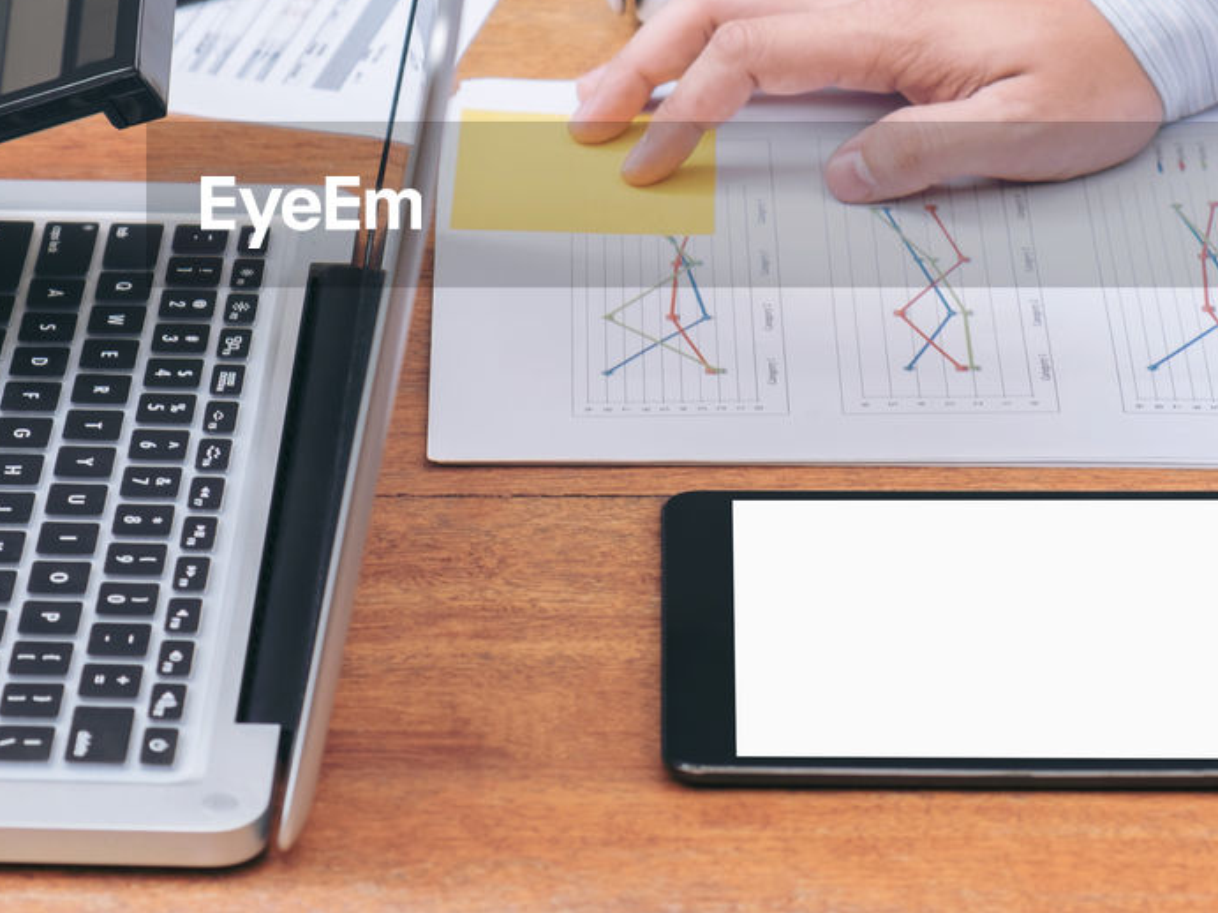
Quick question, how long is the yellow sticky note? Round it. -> Looks like 7 cm.
